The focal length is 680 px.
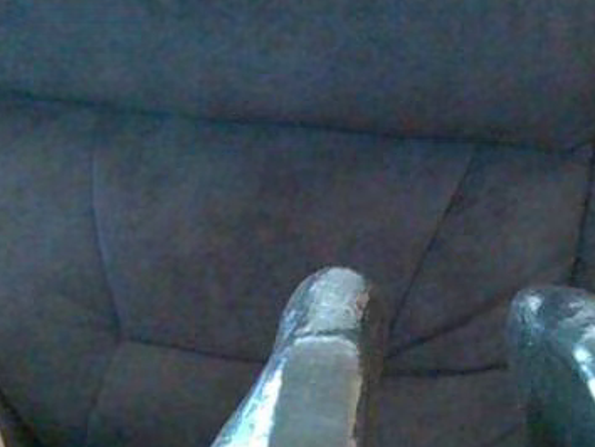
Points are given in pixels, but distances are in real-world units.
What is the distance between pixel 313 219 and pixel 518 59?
184 millimetres

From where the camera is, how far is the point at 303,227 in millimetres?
516

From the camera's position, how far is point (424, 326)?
1.654 ft

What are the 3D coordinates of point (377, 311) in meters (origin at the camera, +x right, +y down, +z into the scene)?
(0.011, 0.012, 0.095)

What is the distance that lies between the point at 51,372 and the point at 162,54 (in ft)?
0.905

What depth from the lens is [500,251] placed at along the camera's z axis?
1.617 ft

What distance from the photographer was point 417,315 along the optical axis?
0.504 m

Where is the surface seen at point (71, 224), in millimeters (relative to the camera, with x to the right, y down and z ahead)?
(-180, 1, 563)

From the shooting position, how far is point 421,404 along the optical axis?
0.505 metres

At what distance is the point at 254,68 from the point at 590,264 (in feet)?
0.934

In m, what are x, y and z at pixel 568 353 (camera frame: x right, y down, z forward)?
(0.029, 0.014, 0.069)

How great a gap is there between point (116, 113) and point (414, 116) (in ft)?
0.781

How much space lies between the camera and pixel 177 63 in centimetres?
52.1

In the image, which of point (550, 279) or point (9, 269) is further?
point (9, 269)

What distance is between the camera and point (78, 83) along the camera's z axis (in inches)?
21.96

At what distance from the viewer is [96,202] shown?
55.9 cm

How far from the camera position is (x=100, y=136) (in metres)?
0.564

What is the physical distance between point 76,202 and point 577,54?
395mm

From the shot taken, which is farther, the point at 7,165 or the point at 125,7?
the point at 7,165

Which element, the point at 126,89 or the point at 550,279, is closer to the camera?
the point at 550,279

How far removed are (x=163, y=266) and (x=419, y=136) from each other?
22.2cm
